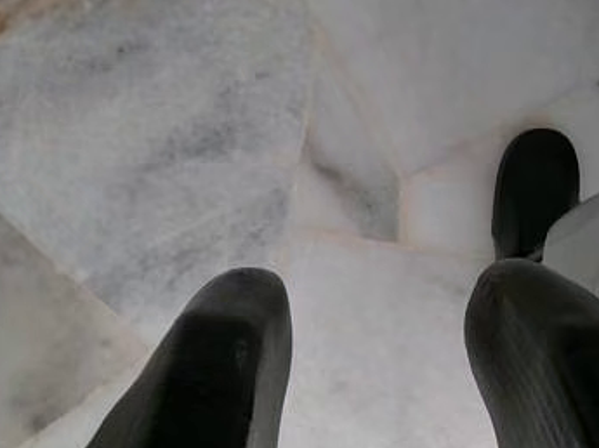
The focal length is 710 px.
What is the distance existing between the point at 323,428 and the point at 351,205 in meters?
0.214

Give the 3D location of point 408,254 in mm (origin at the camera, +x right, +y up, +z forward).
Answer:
(102, -29, 654)

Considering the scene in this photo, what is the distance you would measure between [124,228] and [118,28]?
7.42 inches

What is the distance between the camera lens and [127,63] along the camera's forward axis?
68.0cm

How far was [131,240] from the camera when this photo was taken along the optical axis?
0.688 metres

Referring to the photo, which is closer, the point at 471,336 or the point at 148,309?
the point at 471,336

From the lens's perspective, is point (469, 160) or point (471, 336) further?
point (469, 160)

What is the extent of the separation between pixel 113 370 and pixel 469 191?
383 mm

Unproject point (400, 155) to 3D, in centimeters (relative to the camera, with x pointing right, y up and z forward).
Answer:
(9.3, 6.3, 65.0)

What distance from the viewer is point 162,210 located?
26.88 inches

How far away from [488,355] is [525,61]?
1.938 ft

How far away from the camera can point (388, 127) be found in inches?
25.61

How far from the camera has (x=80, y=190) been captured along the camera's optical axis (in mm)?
693

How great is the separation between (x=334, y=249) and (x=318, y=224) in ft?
0.089

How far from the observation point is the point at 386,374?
66.2 centimetres

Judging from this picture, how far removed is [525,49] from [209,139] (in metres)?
0.300

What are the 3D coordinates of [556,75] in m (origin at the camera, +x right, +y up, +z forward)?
(0.231, 0.133, 0.629)

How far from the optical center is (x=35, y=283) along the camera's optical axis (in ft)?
2.309

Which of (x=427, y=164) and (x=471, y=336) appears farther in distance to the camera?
(x=427, y=164)

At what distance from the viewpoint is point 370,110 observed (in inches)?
25.66

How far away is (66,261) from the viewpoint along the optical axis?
0.699m
